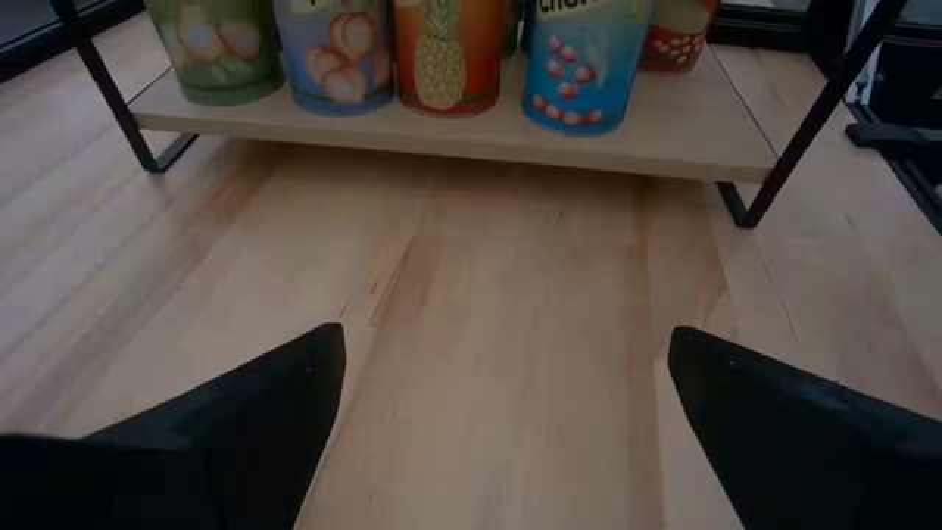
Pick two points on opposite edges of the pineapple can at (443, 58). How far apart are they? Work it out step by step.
Actual size ≈ 6.4 cm
Opposite edges: (396, 58), (501, 58)
Apparent size = 501 − 396 = 105 px
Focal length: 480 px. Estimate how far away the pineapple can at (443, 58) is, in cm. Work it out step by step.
Depth = focal length × actual size ÷ apparent size = 480 × 6.4 ÷ 105 = 29.3 cm
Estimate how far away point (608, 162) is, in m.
0.287
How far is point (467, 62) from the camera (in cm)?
28.3
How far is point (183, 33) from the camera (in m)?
0.264
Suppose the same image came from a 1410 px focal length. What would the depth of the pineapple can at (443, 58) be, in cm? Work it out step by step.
Depth = focal length × actual size ÷ apparent size = 1410 × 6.4 ÷ 105 = 85.9 cm
